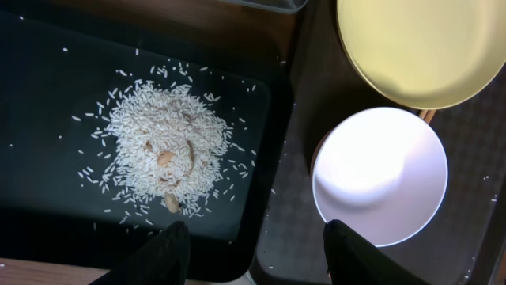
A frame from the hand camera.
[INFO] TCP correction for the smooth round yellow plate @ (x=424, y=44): 16.9 cm right, 4.9 cm up
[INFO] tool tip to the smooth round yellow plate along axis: 20.0 cm
